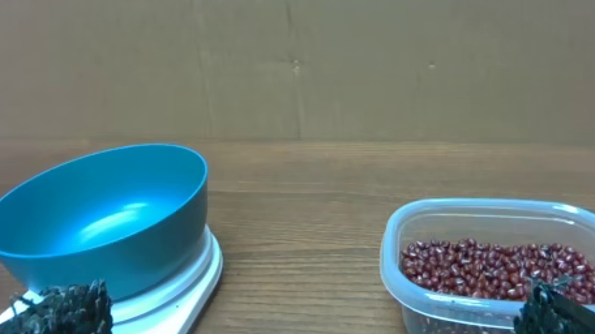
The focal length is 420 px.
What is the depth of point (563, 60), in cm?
53.1
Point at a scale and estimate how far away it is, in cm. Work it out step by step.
Location: (155, 316)
Opposite edges: (136, 296), (189, 329)
Size in pixels = √((189 − 136)² + (329 − 296)²) = 62 px
Physical size ≈ 4.6 cm
Depth = focal length × physical size / size in pixels = 420 × 4.6 / 62 = 31.2 cm
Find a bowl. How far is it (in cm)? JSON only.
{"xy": [103, 219], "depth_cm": 39.7}
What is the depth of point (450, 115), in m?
0.590
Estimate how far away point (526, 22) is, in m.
0.523
